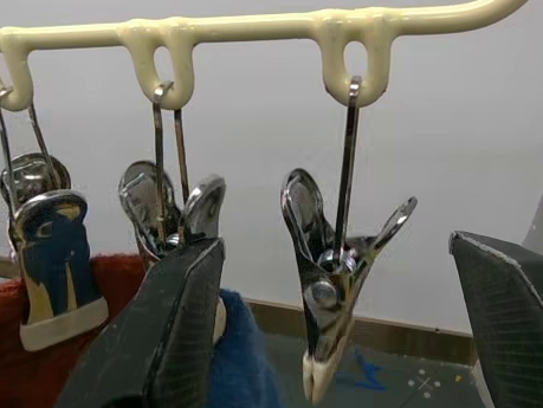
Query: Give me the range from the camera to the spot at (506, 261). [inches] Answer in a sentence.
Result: Seen from the camera, the spot at (506, 261) lies at a depth of 3.2in.
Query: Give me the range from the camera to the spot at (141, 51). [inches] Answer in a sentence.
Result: Seen from the camera, the spot at (141, 51) lies at a depth of 5.9in.
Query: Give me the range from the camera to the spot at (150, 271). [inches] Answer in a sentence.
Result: Seen from the camera, the spot at (150, 271) lies at a depth of 3.7in.
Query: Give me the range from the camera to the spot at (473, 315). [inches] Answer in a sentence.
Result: Seen from the camera, the spot at (473, 315) lies at a depth of 3.8in.
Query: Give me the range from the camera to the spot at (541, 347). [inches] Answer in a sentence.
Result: Seen from the camera, the spot at (541, 347) lies at a depth of 2.7in.
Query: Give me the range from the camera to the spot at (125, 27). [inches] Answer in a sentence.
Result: Seen from the camera, the spot at (125, 27) lies at a depth of 5.7in.
